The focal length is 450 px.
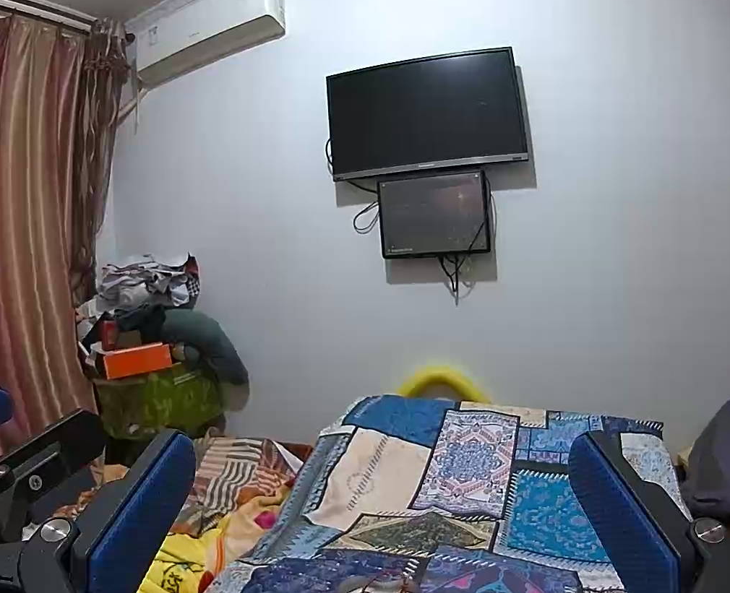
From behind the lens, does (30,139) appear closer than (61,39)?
Yes

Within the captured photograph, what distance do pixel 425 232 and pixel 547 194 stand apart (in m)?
0.47

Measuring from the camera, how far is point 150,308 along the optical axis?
1697mm

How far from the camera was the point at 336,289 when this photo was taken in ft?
5.89

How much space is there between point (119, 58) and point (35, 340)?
157.5 centimetres

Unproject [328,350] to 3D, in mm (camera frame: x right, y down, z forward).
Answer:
(-151, 223, 1836)

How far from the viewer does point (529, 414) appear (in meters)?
0.96

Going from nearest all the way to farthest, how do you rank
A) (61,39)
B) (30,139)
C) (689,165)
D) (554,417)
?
1. (554,417)
2. (689,165)
3. (30,139)
4. (61,39)

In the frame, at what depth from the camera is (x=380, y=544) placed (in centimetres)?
55.4

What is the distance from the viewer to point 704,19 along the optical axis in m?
1.15

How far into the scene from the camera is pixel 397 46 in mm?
1603

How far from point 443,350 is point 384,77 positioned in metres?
1.07

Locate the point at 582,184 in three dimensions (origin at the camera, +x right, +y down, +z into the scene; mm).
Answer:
(773, -407, 1433)

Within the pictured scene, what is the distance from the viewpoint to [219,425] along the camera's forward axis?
2.01m

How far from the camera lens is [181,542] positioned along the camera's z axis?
0.64 metres

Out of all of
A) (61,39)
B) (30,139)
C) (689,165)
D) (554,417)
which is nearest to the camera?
(554,417)

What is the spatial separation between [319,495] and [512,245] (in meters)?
1.14

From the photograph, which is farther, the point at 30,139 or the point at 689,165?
the point at 30,139

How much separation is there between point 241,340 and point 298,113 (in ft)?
3.40

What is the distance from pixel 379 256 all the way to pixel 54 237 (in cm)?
152.1

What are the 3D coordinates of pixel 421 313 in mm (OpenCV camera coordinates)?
(215, 63, 1690)

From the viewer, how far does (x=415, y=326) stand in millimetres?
1704

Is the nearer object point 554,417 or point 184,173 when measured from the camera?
point 554,417
